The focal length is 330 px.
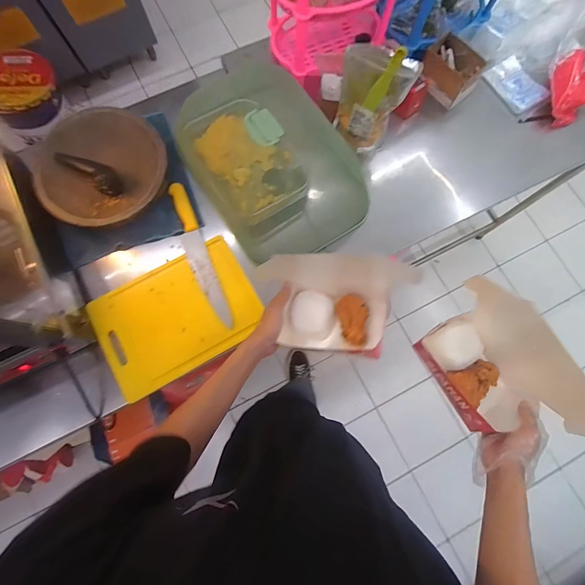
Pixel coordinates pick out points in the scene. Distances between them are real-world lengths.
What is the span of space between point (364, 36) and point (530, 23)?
0.46m

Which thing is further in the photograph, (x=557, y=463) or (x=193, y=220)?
(x=557, y=463)

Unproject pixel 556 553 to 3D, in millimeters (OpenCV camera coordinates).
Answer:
(1109, 1097, 1397)

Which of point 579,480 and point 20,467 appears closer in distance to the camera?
point 20,467

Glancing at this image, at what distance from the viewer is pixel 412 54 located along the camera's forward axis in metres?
0.84

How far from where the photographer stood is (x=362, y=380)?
155.5 cm

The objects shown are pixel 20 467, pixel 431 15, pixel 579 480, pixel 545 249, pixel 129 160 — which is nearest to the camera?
pixel 129 160

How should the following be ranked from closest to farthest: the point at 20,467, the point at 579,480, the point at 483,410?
the point at 483,410, the point at 20,467, the point at 579,480

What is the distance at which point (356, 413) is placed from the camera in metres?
1.55

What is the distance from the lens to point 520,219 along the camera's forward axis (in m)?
1.67

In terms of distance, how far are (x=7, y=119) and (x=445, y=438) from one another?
2359 mm

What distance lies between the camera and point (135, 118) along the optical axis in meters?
0.74

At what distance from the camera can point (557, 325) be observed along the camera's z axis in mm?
1637

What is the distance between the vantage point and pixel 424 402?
4.904 ft

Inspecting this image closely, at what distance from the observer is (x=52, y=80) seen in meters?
1.50

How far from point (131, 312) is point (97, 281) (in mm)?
154

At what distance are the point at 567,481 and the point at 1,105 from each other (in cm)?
291.5

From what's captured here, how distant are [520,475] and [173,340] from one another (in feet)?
2.21

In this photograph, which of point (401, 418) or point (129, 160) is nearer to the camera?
point (129, 160)

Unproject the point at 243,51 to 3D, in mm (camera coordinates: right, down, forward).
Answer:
(-143, -702, 971)

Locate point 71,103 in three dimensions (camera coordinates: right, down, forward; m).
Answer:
(-1.109, -0.951, 1.671)

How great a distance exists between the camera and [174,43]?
185.1 cm

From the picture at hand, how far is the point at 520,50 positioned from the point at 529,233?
1.04 metres
